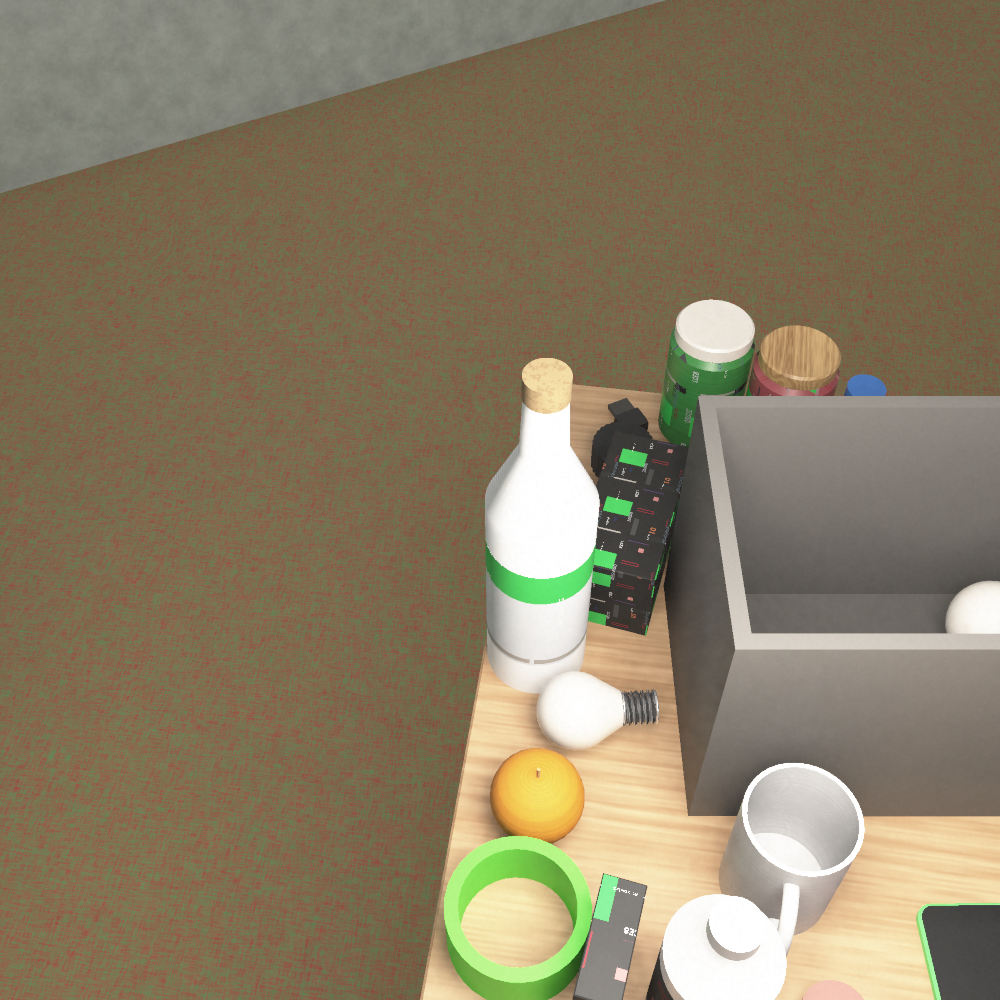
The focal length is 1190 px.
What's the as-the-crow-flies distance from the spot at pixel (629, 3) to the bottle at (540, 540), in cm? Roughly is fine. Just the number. 300
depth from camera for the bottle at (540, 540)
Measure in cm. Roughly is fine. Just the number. 76
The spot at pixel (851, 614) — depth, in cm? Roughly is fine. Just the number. 95
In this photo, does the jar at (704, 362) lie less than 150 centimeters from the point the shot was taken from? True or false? true
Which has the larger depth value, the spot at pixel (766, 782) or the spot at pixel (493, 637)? spot at pixel (493, 637)
